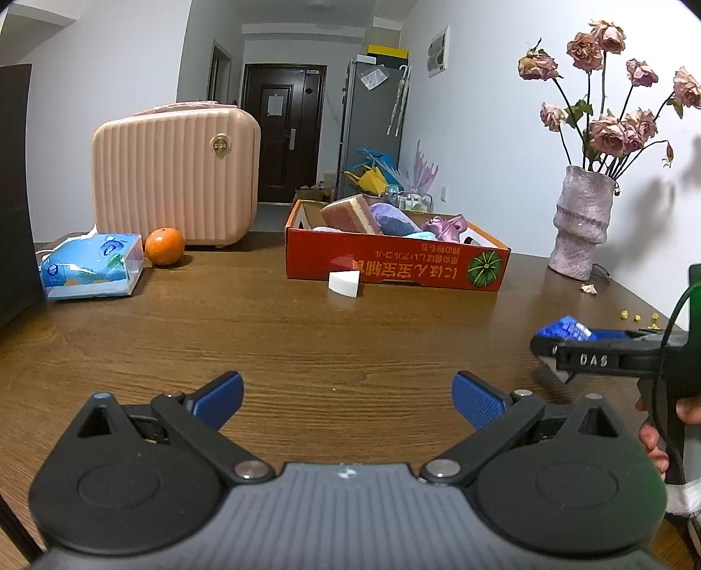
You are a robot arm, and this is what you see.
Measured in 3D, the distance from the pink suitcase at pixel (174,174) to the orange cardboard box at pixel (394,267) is 38 cm.
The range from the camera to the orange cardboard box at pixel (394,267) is 45 cm.
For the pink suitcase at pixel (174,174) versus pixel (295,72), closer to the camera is the pink suitcase at pixel (174,174).
